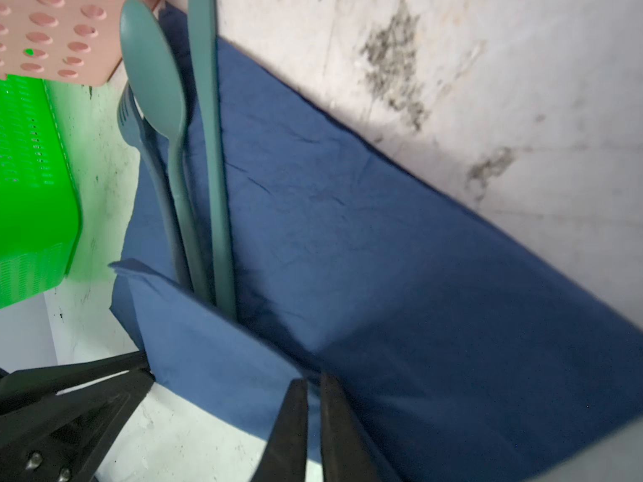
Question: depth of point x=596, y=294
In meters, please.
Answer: 0.06 meters or so.

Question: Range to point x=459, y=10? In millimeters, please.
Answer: 61 millimeters or so.

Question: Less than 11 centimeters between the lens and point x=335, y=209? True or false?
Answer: true

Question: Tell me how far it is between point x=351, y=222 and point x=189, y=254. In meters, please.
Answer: It comes to 0.08 meters.

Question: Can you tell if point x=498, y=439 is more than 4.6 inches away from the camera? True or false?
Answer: false

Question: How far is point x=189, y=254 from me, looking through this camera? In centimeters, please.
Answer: Approximately 13 centimeters.

